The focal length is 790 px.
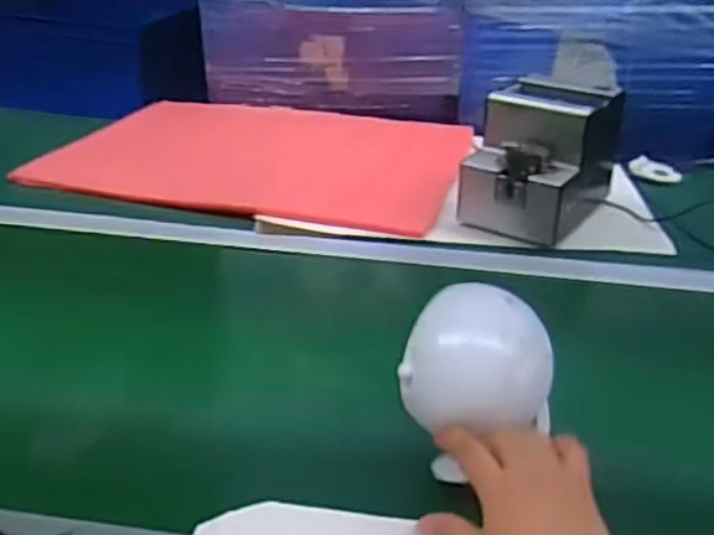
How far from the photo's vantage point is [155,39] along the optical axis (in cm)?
248.2

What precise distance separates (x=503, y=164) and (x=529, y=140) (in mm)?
41

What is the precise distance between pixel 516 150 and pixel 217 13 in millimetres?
597

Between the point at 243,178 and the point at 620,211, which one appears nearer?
the point at 620,211

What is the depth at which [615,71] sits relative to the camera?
1.225 metres

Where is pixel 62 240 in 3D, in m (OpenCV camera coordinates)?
(-0.401, -0.036, 1.081)

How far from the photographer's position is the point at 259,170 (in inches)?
43.76

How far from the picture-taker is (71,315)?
1.097 m

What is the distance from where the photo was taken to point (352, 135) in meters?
1.174

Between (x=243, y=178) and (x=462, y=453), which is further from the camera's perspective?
(x=243, y=178)

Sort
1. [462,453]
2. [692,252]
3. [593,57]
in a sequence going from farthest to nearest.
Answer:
[593,57]
[692,252]
[462,453]

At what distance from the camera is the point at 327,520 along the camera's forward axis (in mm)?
510

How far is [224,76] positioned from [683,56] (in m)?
0.724

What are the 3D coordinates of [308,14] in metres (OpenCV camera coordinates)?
(-0.077, -0.398, 1.237)

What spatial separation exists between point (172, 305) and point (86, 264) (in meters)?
0.137

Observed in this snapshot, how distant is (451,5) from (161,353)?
2.254 feet

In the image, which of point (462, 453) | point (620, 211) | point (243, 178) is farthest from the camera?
point (243, 178)

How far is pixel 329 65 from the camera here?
1.272m

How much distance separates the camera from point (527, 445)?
483 millimetres

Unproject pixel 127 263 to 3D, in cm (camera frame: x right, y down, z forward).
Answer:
(-32.9, -0.6, 113.4)

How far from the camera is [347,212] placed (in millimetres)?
1044

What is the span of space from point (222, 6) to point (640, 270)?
0.766 meters
